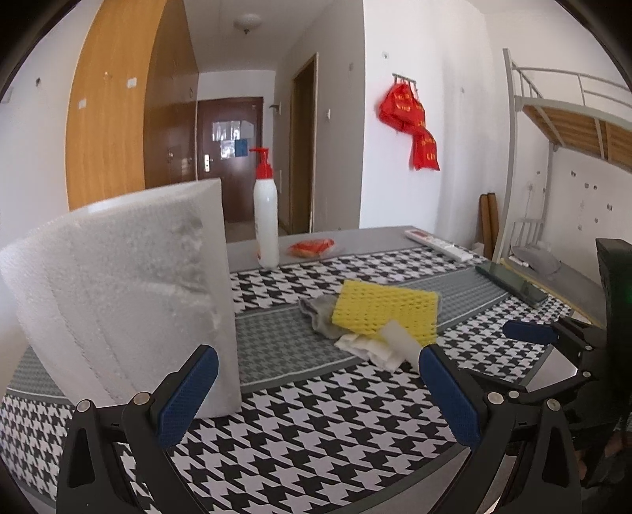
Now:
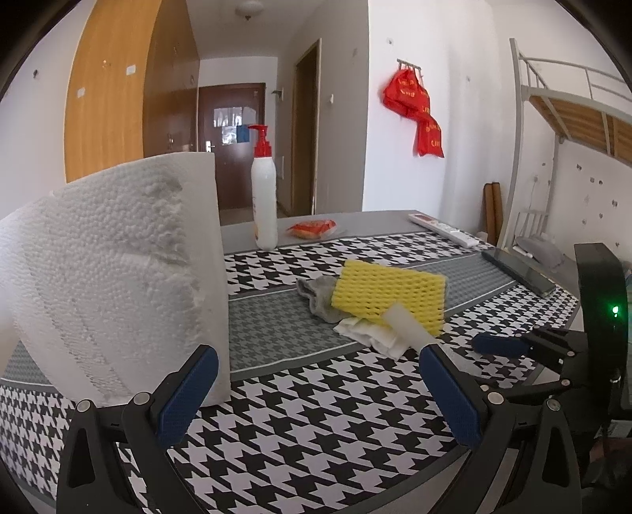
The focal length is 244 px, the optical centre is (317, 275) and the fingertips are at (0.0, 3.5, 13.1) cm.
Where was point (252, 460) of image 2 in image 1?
[263, 464]
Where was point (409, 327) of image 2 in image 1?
[403, 342]
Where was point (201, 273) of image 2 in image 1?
[217, 298]
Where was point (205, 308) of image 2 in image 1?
[221, 329]
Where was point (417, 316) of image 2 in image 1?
[412, 331]
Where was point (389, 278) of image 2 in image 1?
[385, 296]
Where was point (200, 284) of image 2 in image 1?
[217, 308]
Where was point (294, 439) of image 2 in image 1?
[301, 444]
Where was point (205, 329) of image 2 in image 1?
[221, 348]
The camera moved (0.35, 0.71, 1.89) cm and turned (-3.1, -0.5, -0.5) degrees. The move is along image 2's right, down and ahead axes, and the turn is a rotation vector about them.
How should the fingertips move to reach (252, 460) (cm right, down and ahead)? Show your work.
Match in image 1: (263, 464)
Lens distortion: too large to triangulate
Depth by eye ≈ 11.5 cm
Right of the camera ≈ -4.1 cm
Down from the camera ≈ 11.5 cm
From the fingertips = (right, down, depth) - fingertips = (-4.1, 11.5, 11.5) - (0.0, 3.5, 13.1) = (-4.1, 8.0, -1.6) cm
Between the fingers? no
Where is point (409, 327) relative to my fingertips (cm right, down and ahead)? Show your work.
Match in image 1: (403, 342)
Lens distortion: small
With the camera's turn undone = (403, 342) rotated by (3.1, 0.5, 0.5) degrees = (404, 329)
Parallax in x = 404 - 409 = -5 px, too small to triangulate
Depth by eye ≈ 20.0 cm
Right of the camera ≈ 8.0 cm
Down from the camera ≈ 4.6 cm
From the fingertips = (right, down, depth) - fingertips = (8.0, 4.6, 20.0) - (0.0, 3.5, 13.1) = (8.0, 1.1, 6.9) cm
Between the fingers? no
